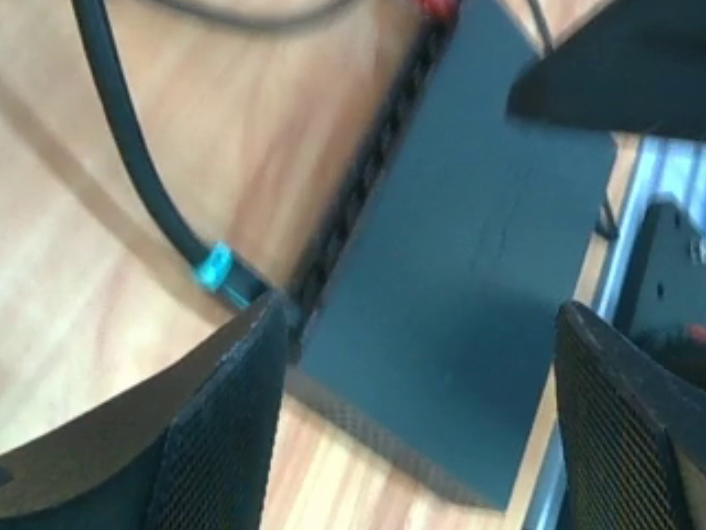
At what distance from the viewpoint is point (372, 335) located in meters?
0.255

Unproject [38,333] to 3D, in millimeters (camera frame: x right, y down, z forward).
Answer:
(-76, 16, 218)

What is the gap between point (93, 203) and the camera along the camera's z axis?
229 mm

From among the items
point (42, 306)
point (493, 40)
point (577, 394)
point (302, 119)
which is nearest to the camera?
point (577, 394)

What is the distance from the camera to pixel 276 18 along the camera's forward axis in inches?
10.61

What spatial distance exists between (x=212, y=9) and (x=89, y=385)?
11.3cm

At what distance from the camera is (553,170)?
0.317m

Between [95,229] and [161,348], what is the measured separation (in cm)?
3.7

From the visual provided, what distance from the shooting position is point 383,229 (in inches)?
10.26

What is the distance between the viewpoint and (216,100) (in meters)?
0.255

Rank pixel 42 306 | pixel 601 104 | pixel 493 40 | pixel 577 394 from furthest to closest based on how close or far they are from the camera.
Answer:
pixel 493 40, pixel 42 306, pixel 601 104, pixel 577 394

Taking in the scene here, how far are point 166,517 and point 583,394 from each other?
6.2 cm

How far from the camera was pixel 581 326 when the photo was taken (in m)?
0.127

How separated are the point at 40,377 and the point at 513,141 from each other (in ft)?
0.571

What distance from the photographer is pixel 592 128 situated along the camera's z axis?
19.6 centimetres

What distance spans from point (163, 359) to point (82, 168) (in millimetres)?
55

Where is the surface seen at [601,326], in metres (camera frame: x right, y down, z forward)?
(0.038, 0.009, 0.128)

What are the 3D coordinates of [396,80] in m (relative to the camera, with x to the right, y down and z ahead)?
(0.016, -0.064, 0.295)

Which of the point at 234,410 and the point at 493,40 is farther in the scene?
the point at 493,40

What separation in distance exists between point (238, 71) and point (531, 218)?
0.386ft

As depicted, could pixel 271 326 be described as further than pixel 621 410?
Yes

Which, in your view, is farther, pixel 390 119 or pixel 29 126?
pixel 390 119

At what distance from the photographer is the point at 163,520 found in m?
0.084
